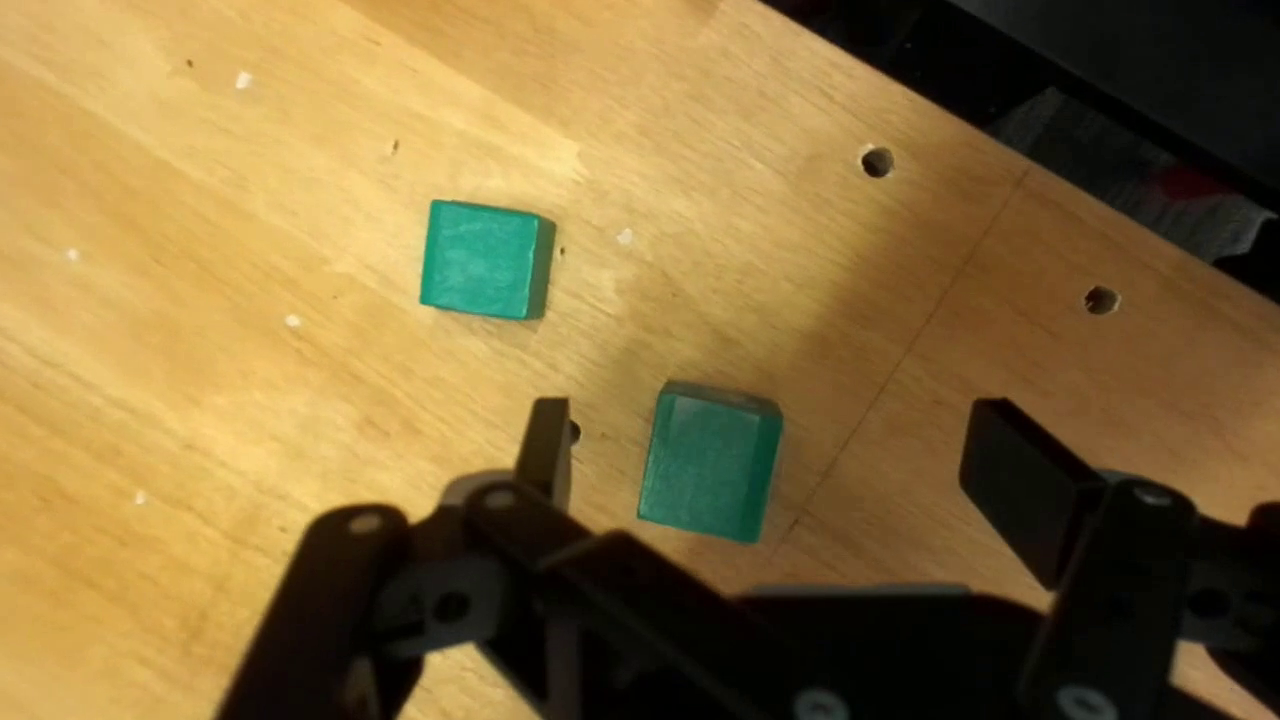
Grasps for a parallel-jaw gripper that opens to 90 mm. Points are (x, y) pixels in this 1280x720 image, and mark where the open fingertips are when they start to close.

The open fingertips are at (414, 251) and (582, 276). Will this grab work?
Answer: Yes

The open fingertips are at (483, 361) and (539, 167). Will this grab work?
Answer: Yes

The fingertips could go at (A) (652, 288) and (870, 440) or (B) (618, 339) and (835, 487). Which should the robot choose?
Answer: B

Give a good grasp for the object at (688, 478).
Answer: [[619, 433], [800, 472]]

